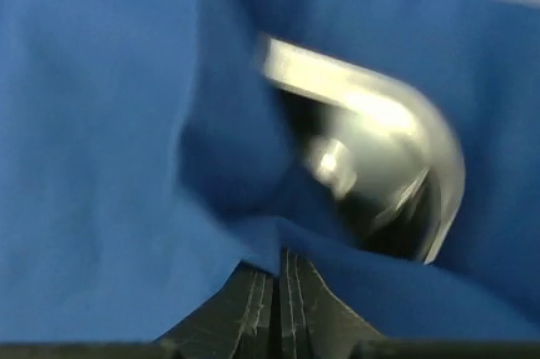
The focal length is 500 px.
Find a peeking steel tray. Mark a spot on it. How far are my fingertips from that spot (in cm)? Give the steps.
Where the fingertips would meet: pixel (268, 255), depth ≈ 14.9 cm
Peeking steel tray: pixel (381, 164), depth ≈ 17.3 cm
Ahead = object depth − fingertip depth = 17.3 − 14.9 = 2.4 cm
Right of the fingertips ≈ 3.9 cm
Down from the fingertips ≈ -2.9 cm
Distance = √(ahead² + right² + down²) = √(2.4² + 3.9² + (-2.9)²) = 5.4 cm
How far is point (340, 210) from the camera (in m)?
0.179
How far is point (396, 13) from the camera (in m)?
0.169
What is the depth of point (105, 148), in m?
0.211
